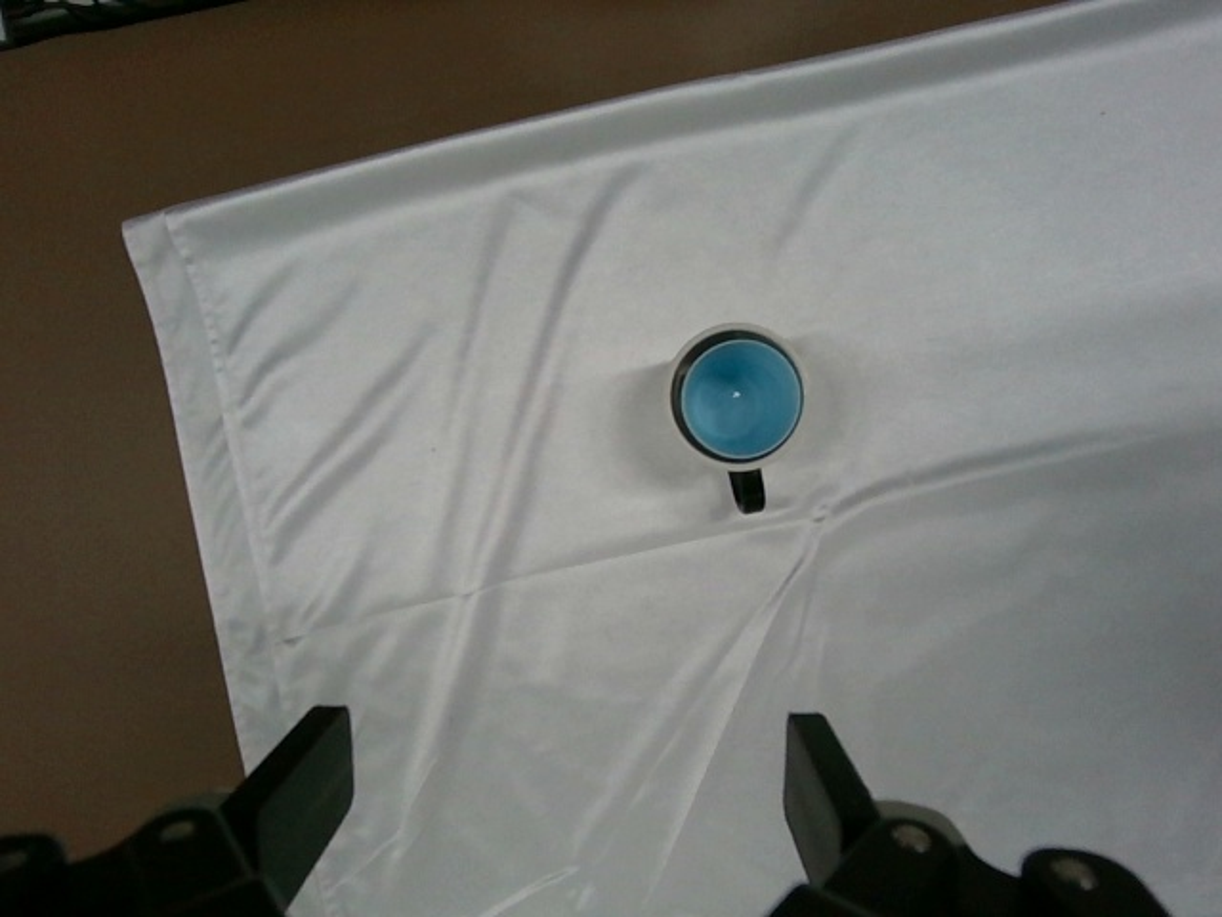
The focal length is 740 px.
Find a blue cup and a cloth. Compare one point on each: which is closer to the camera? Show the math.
Blue cup: at (736, 381), depth ≈ 48.1 cm
Cloth: at (468, 543), depth ≈ 57.2 cm
Compare the depths: 48.1 < 57.2
Closer: blue cup
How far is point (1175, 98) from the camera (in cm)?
53.7
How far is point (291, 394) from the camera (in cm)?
57.7
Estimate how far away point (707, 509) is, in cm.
56.3
